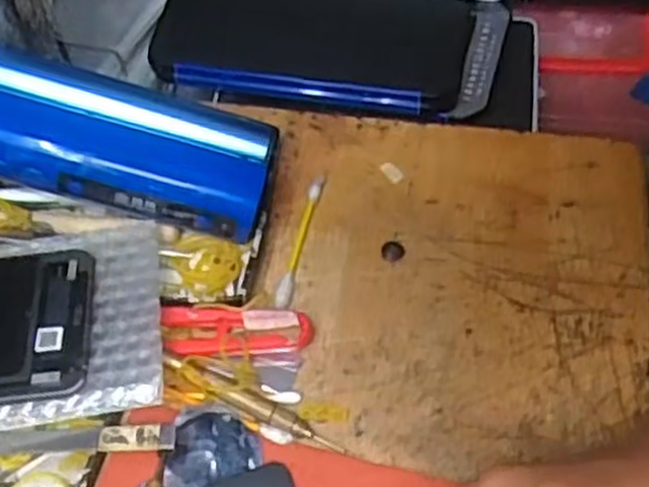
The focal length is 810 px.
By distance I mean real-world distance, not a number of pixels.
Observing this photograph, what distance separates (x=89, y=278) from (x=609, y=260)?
0.229m

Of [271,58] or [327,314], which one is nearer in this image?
[327,314]

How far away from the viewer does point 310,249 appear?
0.378 metres

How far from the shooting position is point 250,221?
359 mm

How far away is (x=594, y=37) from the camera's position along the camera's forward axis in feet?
1.587

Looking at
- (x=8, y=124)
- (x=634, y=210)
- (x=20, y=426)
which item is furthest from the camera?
(x=634, y=210)

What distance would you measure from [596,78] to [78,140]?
0.294 m

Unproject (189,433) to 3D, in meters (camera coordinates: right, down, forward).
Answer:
(-0.054, 0.076, 0.321)

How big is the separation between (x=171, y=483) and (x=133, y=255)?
101mm

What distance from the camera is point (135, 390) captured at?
0.313 m

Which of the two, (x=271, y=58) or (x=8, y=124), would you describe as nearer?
(x=8, y=124)

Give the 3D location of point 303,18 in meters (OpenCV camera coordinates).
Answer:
(-0.013, -0.136, 0.493)

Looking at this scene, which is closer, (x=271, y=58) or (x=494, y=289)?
(x=494, y=289)

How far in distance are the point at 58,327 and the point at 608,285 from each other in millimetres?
235

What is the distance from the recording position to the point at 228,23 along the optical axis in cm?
50.8

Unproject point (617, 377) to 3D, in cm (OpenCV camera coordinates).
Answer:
(12.0, 5.5, 33.4)

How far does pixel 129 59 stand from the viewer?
0.548 meters

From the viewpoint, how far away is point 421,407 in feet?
1.090

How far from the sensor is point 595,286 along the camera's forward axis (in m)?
0.359

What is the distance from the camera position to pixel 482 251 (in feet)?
1.221

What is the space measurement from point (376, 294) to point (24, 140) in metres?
0.166

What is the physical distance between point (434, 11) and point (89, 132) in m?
0.219

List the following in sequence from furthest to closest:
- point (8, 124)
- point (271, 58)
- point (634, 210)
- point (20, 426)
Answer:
point (271, 58), point (634, 210), point (8, 124), point (20, 426)
